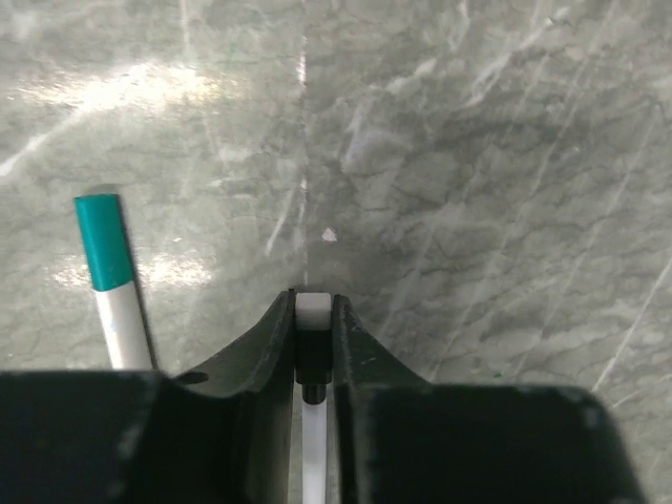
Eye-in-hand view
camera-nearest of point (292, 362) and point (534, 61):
point (292, 362)
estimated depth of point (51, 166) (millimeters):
131
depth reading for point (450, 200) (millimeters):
151
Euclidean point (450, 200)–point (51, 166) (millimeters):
136
